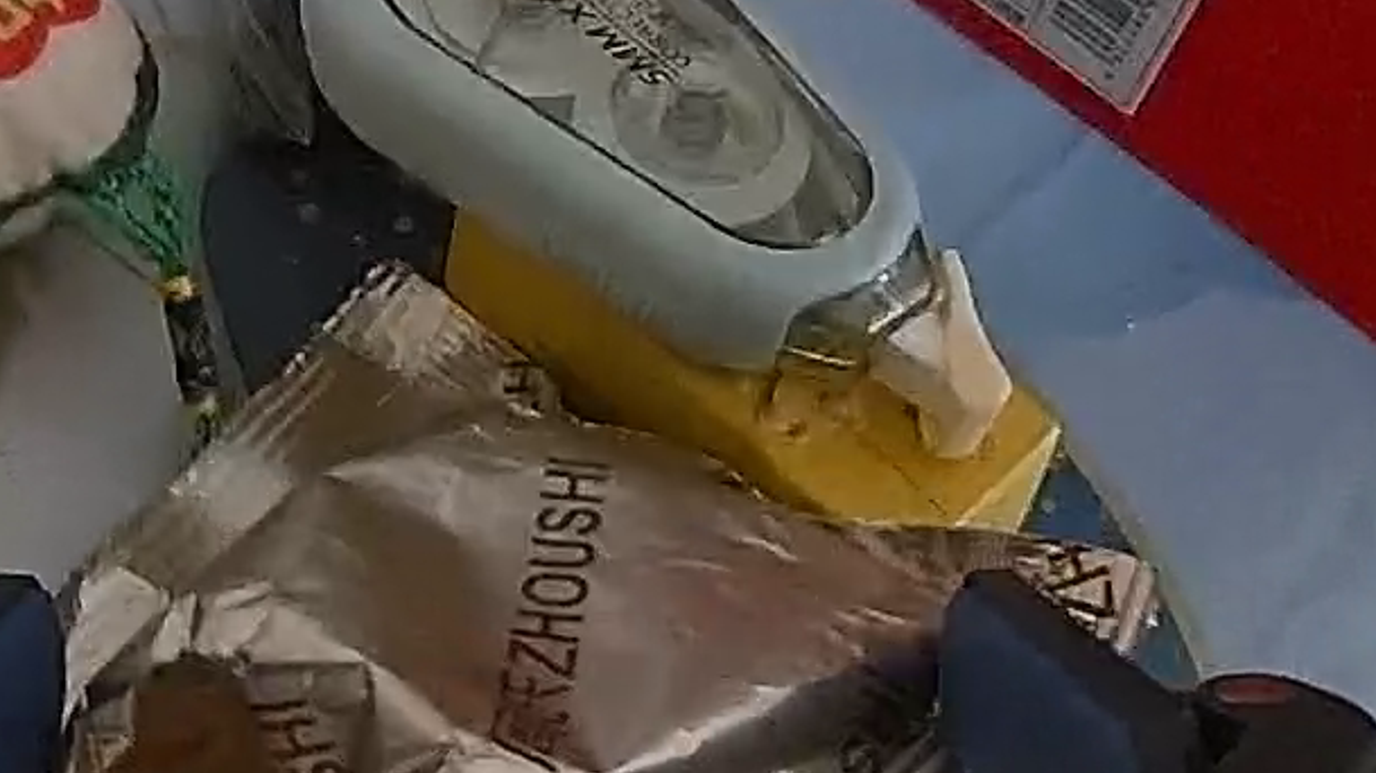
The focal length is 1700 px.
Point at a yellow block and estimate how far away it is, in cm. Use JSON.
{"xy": [816, 441], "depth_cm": 18.0}
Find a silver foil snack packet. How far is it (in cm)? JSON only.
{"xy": [590, 726], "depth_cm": 13.3}
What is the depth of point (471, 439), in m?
0.17
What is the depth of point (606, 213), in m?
0.18
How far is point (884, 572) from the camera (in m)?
0.15
